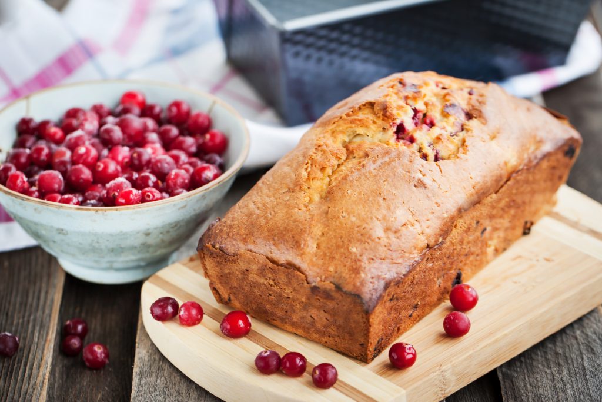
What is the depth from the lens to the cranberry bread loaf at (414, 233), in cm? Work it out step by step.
Opposite edges: (255, 318), (522, 98)
True size parallel to the image plane ≈ 17.9 cm
Apparent size = √((522 − 255)² + (318 − 98)²) = 346 px
Focal length ≈ 1070 px
Distance = focal length × true size ÷ apparent size = 1070 × 17.9 ÷ 346 = 55.4 cm
